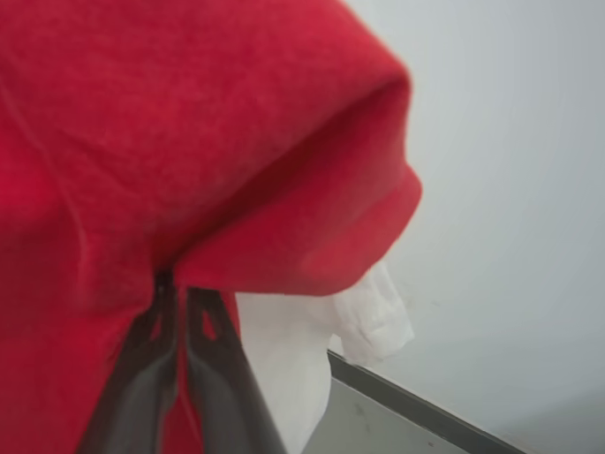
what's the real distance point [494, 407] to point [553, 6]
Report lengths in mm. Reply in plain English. Approximately 420 mm.
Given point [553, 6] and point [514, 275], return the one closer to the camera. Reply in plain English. The nearer one is point [553, 6].
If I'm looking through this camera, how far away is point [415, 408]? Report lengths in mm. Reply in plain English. I'd say 630 mm.
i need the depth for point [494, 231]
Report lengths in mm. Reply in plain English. About 472 mm from the camera.
